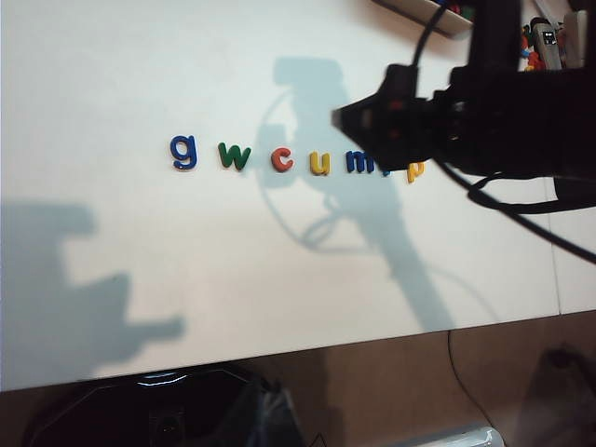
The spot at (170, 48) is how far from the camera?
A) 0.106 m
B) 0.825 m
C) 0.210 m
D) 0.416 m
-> D) 0.416 m
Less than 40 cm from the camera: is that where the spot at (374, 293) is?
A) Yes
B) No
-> B) No
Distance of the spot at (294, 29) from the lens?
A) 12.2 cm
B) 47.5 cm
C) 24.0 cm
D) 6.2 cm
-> B) 47.5 cm
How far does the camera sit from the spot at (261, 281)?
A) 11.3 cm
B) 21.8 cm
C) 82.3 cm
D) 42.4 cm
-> D) 42.4 cm
